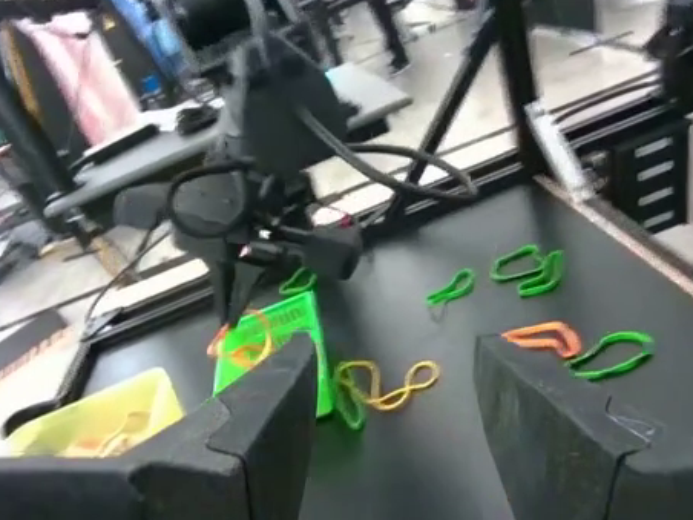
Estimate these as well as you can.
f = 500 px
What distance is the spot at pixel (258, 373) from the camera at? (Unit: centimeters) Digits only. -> 8.4
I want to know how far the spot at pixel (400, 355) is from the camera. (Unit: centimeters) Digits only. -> 52.1
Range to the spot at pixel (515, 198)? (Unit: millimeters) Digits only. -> 691
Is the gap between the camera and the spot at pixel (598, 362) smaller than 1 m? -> Yes.
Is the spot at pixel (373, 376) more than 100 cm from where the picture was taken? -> No.
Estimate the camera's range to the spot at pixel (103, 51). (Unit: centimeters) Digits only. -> 358.5
